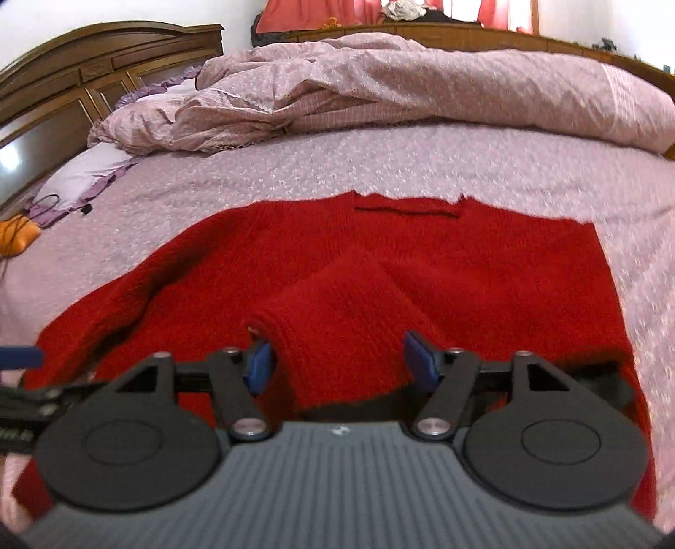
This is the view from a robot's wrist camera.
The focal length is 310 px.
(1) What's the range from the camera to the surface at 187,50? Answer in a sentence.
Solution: The estimated depth of the surface at 187,50 from the camera is 55.3 inches.
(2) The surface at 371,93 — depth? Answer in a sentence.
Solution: The distance from the camera to the surface at 371,93 is 22.5 inches.
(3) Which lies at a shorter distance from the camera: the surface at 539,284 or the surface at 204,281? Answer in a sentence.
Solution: Depth-wise, of the surface at 539,284 and the surface at 204,281, the nearer is the surface at 539,284.
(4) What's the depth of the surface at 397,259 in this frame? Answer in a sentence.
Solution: The surface at 397,259 has a depth from the camera of 10.2 inches.
